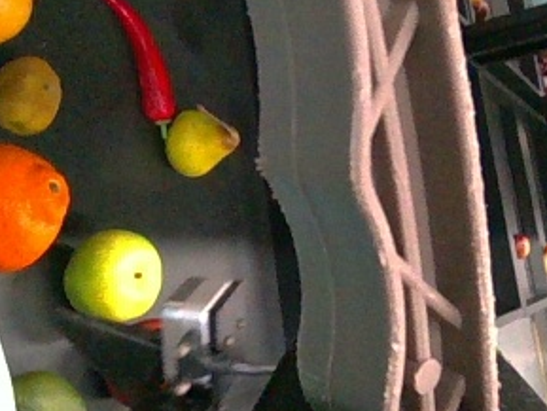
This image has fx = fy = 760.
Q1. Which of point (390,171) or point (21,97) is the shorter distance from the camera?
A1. Point (390,171) sits closer.

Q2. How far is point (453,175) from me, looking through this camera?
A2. Estimated at 66 mm.

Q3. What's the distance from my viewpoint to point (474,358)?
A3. 69 mm.

